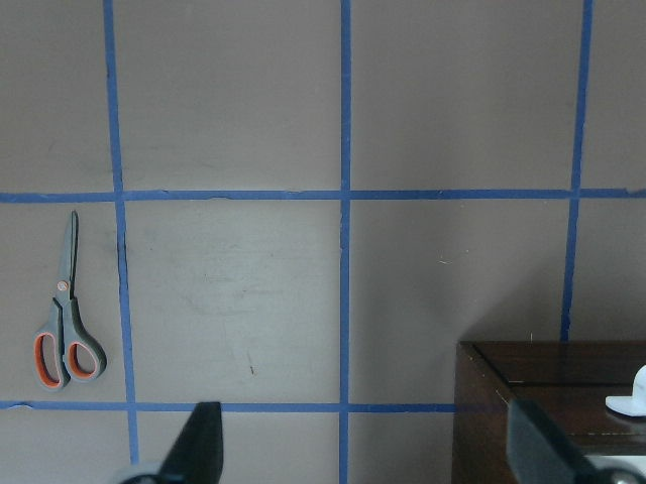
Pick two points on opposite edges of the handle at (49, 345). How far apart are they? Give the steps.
Real size ~ 3.4 cm
Edges: (33, 348), (63, 344)
Size in pixels = sqrt((63 - 33)**2 + (348 - 344)**2) = 30 px
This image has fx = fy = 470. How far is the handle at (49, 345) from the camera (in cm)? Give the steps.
Depth = focal length * real size / size in pixels = 470 * 3.4 / 30 = 53.3 cm
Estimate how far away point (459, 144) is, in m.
0.487
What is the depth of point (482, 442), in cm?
42.6
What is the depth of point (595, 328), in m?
0.509
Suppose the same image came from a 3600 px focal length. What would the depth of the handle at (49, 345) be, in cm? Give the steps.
Depth = focal length * real size / size in pixels = 3600 * 3.4 / 30 = 408.0 cm
